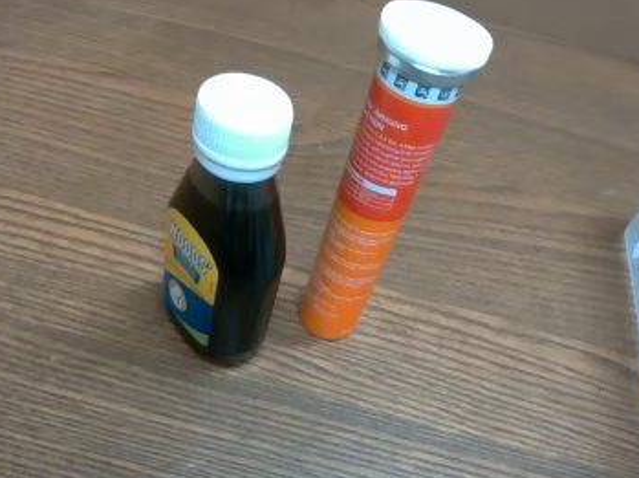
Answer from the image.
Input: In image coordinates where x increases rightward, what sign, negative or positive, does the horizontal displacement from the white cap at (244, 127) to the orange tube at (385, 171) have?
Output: Positive
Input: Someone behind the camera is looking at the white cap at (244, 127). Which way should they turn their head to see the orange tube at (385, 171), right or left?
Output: Right
